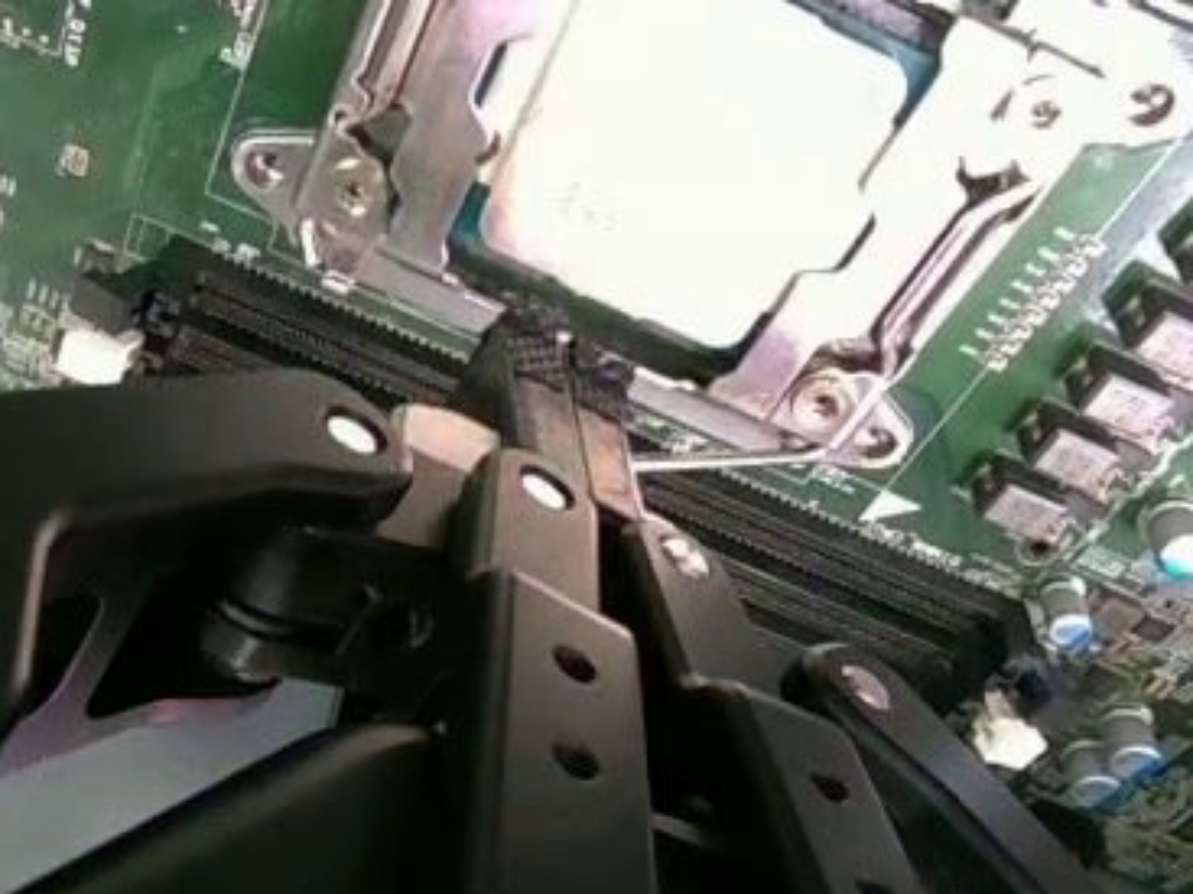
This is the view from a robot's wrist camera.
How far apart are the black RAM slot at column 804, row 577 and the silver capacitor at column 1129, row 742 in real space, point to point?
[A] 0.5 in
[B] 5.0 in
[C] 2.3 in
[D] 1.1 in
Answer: [C] 2.3 in
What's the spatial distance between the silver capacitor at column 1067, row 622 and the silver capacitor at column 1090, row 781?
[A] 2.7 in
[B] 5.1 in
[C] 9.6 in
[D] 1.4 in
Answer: [D] 1.4 in
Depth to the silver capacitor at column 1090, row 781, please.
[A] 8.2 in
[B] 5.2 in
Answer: [A] 8.2 in
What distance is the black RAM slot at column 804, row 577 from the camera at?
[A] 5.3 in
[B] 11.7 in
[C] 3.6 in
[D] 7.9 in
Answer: [D] 7.9 in
